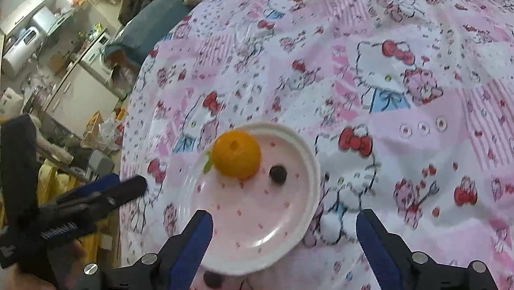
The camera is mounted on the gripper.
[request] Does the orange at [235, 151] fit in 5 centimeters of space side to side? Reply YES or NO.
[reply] NO
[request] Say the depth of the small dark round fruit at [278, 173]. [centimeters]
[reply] 26.6 centimeters
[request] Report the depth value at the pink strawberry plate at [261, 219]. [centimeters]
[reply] 26.1 centimeters
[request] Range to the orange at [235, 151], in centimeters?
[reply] 26.9 centimeters
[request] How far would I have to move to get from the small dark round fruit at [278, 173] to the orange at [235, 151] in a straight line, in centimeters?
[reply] 5.8 centimeters
